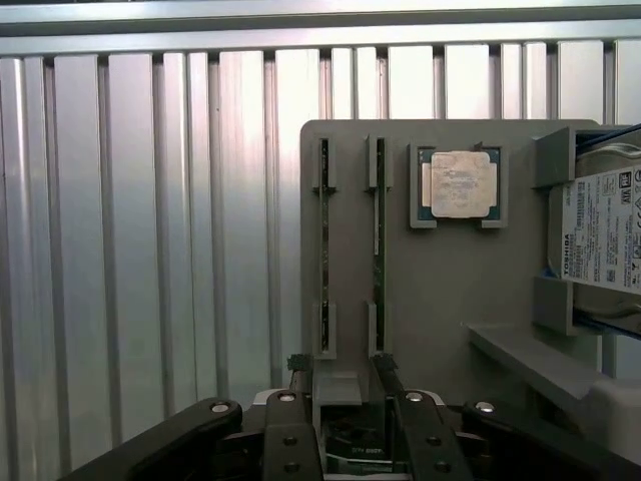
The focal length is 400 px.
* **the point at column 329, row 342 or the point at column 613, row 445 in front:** point at column 613, row 445
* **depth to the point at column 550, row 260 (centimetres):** 26
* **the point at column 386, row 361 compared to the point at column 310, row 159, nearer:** point at column 386, row 361
